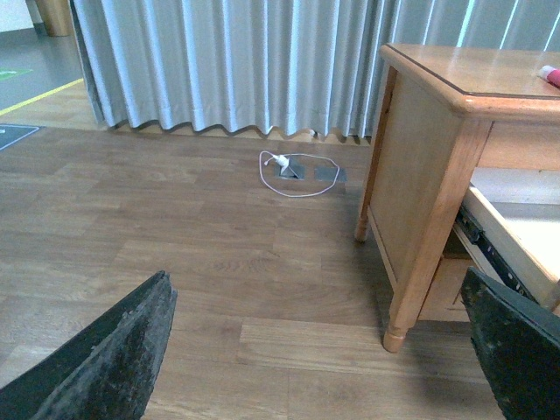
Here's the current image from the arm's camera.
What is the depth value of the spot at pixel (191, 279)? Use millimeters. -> 870 mm
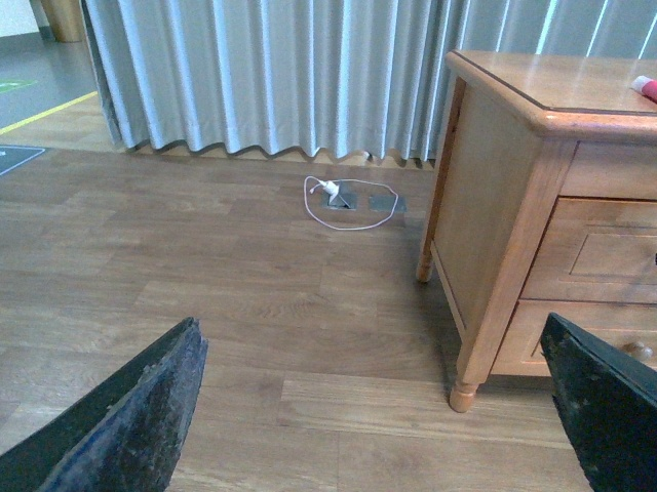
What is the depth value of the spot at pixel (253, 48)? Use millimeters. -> 1445 mm
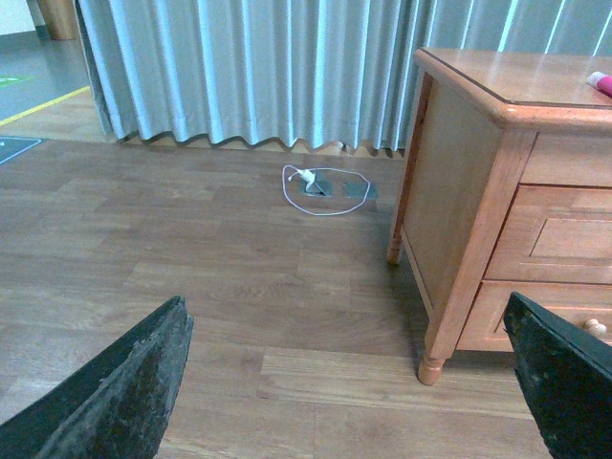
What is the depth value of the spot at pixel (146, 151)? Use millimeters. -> 1603 mm
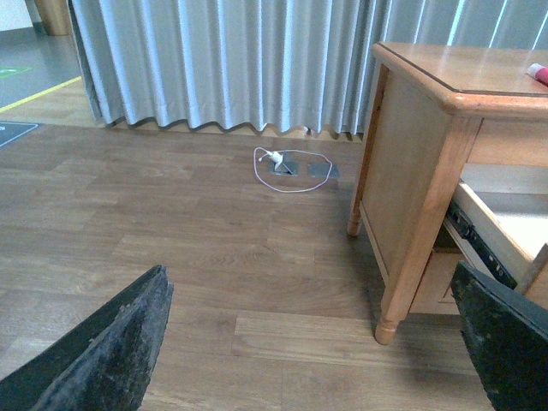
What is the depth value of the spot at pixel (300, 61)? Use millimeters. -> 1499 mm
